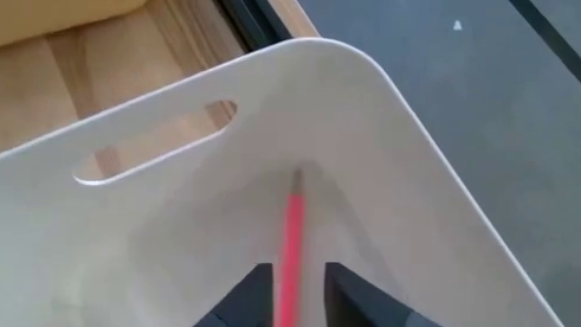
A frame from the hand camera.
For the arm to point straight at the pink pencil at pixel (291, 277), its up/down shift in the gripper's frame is 3 centimetres down.
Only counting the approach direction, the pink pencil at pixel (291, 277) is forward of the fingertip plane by 5 centimetres.
